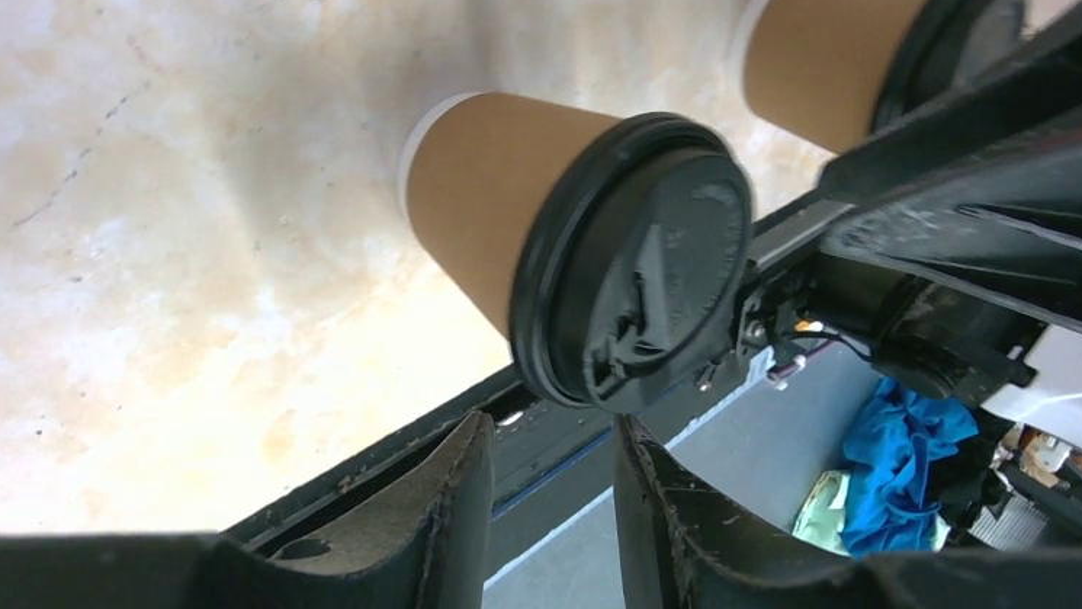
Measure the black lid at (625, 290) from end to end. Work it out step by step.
Actual size ~ 7.7 cm
Opposite edges: (598, 404), (667, 115)
Apparent size = sqrt((667 - 598)**2 + (404 - 115)**2) = 297 px
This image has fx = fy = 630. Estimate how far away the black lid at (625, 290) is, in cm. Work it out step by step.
Depth = focal length * actual size / apparent size = 630 * 7.7 / 297 = 16.3 cm
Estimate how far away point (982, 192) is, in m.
0.162
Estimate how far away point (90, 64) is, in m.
0.151
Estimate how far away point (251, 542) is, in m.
0.262
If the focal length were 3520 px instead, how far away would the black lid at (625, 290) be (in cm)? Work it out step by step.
Depth = focal length * actual size / apparent size = 3520 * 7.7 / 297 = 91.3 cm
